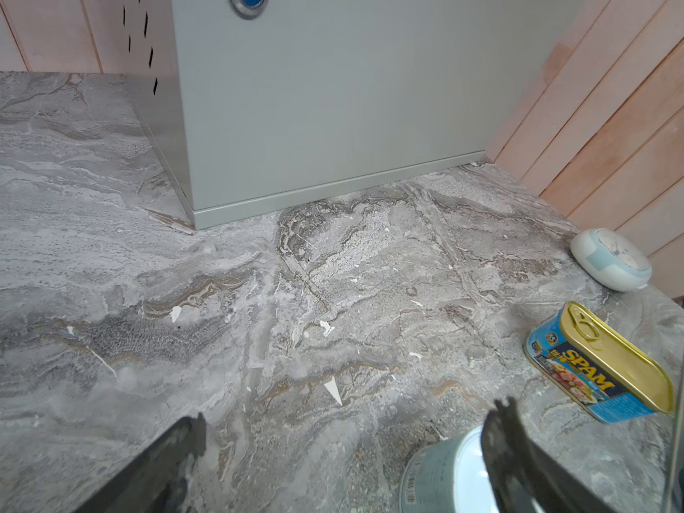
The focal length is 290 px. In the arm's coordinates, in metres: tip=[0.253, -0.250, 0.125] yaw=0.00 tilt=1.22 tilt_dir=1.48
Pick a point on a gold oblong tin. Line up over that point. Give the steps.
Gold oblong tin: pixel (633, 367)
Spot straight below the gripper: (288, 486)
Error right in the image ≈ 0.290 m
Error up in the image ≈ 0.080 m
Image right, in the arm's axes = (cos(yaw), sin(yaw)) = (cos(0.00), sin(0.00)) = (1.000, 0.000)
Image up, in the arm's axes = (-sin(yaw), cos(yaw)) = (0.000, 1.000)
Move = error right × image right + error up × image up = 0.290 × (1.000, 0.000) + 0.080 × (0.000, 1.000) = (0.290, 0.080) m
Target = tip + move = (0.253, -0.250) + (0.290, 0.080) = (0.543, -0.170) m
Distance to move = √(0.290² + 0.080²) = 0.301 m
Lined up before the move (within 0.02 m)? 0.301 ≥ 0.02, so no
